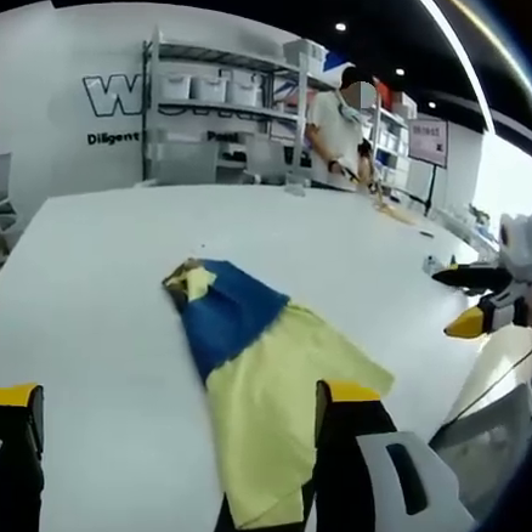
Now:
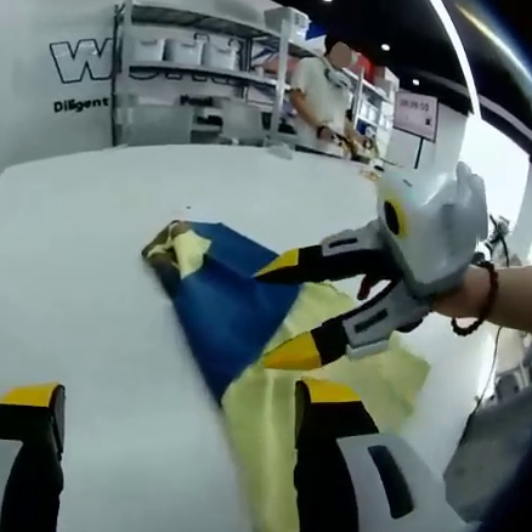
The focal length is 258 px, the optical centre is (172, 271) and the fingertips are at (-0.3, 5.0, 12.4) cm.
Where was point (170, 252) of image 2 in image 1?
[183, 282]
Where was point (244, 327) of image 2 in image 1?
[231, 338]
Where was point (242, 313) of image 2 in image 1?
[231, 329]
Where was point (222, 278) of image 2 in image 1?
[220, 303]
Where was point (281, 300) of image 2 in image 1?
[262, 320]
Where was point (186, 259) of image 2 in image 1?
[195, 288]
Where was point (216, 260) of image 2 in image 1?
[218, 290]
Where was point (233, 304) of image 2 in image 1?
[225, 322]
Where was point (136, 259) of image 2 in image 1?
[157, 287]
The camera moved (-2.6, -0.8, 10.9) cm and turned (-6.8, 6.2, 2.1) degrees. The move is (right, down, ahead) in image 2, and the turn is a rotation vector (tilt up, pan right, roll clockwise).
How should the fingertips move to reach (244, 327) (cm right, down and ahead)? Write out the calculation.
In image 1: (231, 338)
Lens distortion: small
Corrected for the turn = (231, 338) rotated by (6.8, -6.2, -2.1) degrees = (203, 304)
Parallax in x = 203 - 244 = -41 px
Pixels from centre = 203 - 172 = 31 px
Depth = (focal length * move right - pixels from centre * move ahead) / parallax = (258 * (-2.6) - 31 * 10.9) / (-41) = (-670.8 - 337.9) / (-41) = -1008.7 / (-41) = 24.6 cm
Right of the camera ~ 7.2 cm
Down from the camera ~ 5.6 cm
Offset = (right, down, depth) - fingertips = (7.2, 5.6, 24.6) - (-0.3, 5.0, 12.4) = (7.5, 0.6, 12.2) cm
If I closed now, would that point be between the fingertips? no
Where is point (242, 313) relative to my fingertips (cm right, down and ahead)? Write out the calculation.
In image 1: (231, 329)
Lens distortion: small
Corrected for the turn = (231, 329) rotated by (6.8, -6.2, -2.1) degrees = (203, 295)
Parallax in x = 203 - 242 = -39 px
Pixels from centre = 203 - 172 = 31 px
Depth = (focal length * move right - pixels from centre * move ahead) / parallax = (258 * (-2.6) - 31 * 10.9) / (-39) = (-670.8 - 337.9) / (-39) = -1008.7 / (-39) = 25.9 cm
Right of the camera ~ 7.3 cm
Down from the camera ~ 4.5 cm
Offset = (right, down, depth) - fingertips = (7.3, 4.5, 25.9) - (-0.3, 5.0, 12.4) = (7.6, -0.5, 13.5) cm
If I closed now, would that point be between the fingertips? no
